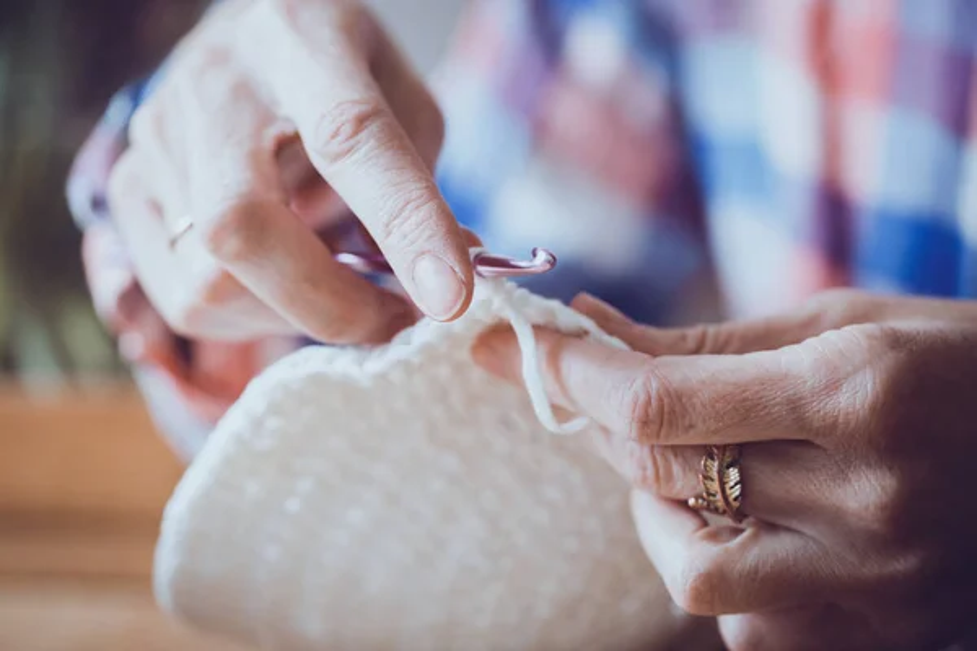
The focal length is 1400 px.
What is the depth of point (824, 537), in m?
0.32
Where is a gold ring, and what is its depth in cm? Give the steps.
Position in the image: (720, 484)
Opposite edges: (720, 446), (720, 515)
Apparent span = 515 - 446 = 69 px
Real span ≈ 1.6 cm
Depth = focal length × real span / apparent span = 1400 × 1.6 / 69 = 32.5 cm
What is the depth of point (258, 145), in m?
0.34
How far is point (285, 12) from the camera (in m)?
0.37
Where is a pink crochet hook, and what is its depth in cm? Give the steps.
Position in the image: (477, 261)
Opposite edges: (336, 257), (556, 264)
Apparent span = √((556 - 336)² + (264 - 257)²) = 220 px
Real span ≈ 4.9 cm
Depth = focal length × real span / apparent span = 1400 × 4.9 / 220 = 31.2 cm
